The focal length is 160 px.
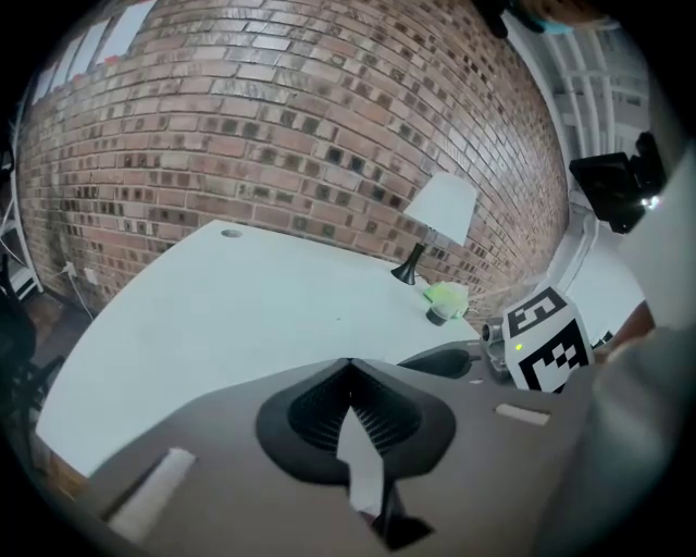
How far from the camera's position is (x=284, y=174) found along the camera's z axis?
1.391 feet

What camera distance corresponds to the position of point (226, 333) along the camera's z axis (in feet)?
0.557

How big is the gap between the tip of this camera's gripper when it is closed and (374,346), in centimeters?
15.3

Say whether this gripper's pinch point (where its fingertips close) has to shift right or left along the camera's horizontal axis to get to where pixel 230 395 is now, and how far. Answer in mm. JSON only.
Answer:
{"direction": "left", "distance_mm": 58}

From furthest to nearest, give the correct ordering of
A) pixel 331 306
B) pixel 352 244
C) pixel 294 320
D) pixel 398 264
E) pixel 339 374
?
pixel 398 264 → pixel 352 244 → pixel 331 306 → pixel 294 320 → pixel 339 374

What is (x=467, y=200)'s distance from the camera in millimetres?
373

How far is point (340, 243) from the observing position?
59.4 centimetres

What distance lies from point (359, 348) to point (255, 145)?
1.873 ft

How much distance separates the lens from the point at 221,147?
0.324 meters

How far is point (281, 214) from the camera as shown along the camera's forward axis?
1.589 ft

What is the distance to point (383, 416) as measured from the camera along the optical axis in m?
0.068

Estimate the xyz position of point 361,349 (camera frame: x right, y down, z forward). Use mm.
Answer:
(21, 108, 233)

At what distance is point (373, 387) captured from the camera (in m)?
0.078

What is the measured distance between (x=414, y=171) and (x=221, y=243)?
64.9 cm

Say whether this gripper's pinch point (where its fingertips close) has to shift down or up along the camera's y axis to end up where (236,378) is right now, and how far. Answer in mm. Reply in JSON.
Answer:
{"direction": "down", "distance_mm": 50}

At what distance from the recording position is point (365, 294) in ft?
1.235

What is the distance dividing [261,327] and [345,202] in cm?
46.3

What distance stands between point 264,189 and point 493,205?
109.2 centimetres

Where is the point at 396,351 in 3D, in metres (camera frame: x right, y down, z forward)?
(0.081, 0.124, 0.252)

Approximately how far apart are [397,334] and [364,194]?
0.452 metres

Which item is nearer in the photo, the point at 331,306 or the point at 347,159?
the point at 331,306

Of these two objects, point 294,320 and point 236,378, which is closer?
point 236,378

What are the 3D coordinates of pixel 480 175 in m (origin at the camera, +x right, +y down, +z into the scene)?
(0.627, -0.482, 0.574)

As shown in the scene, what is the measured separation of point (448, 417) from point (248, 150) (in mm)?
608

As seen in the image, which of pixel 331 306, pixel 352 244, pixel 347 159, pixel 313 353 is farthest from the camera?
pixel 352 244

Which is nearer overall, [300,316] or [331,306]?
[300,316]

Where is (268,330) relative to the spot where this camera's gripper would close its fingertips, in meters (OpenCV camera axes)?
(-0.114, 0.017, 0.091)
